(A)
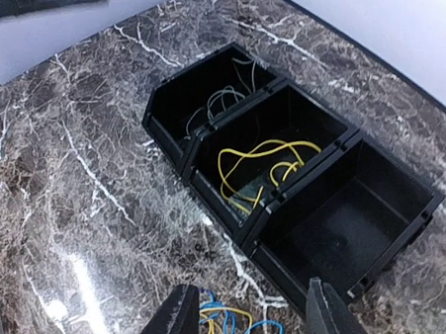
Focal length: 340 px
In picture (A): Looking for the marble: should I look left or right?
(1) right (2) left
(2) left

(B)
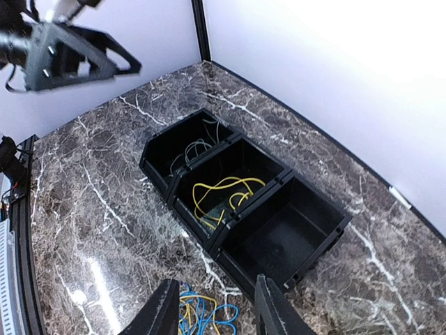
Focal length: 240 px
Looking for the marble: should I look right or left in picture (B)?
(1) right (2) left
(2) left

